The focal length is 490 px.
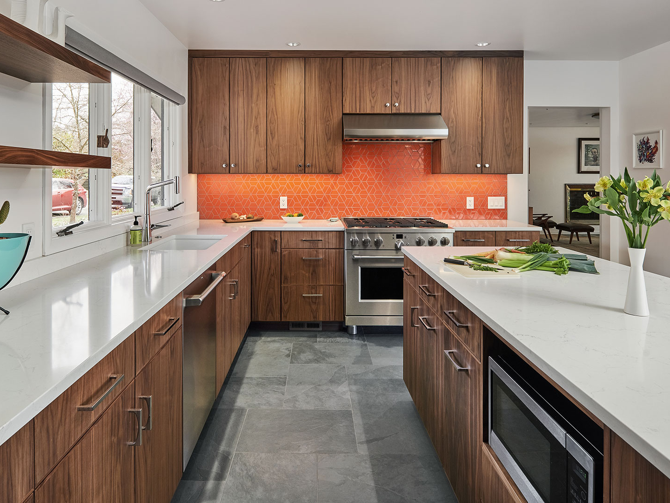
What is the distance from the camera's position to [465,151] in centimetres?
457

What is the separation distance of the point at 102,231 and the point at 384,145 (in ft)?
9.65

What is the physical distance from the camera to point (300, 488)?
2.00 meters

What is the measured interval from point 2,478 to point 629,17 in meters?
4.56

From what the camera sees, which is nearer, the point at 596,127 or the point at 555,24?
the point at 555,24

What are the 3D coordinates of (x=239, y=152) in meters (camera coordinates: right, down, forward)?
(-0.88, -0.90, 4.45)

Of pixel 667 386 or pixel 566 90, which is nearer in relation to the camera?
pixel 667 386

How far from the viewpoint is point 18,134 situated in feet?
6.05

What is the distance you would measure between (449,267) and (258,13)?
241cm

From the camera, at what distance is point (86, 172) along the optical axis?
2610 millimetres

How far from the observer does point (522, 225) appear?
437 centimetres

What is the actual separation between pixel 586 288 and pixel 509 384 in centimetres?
67

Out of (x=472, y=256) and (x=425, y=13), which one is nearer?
(x=472, y=256)

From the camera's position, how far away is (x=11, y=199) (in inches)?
71.5

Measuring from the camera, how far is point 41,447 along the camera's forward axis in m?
0.87

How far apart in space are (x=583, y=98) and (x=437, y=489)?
429 centimetres

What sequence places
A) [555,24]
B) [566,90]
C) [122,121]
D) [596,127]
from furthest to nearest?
[596,127], [566,90], [555,24], [122,121]

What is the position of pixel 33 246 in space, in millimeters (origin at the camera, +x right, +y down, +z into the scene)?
(-1229, -22, 1931)

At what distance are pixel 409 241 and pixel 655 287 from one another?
2386 millimetres

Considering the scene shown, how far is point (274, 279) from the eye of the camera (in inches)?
165

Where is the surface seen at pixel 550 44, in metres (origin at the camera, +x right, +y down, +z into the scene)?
(1.85, -1.78, 4.32)

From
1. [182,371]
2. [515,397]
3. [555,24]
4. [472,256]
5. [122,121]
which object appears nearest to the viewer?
[515,397]

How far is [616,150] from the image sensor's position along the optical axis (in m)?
5.05
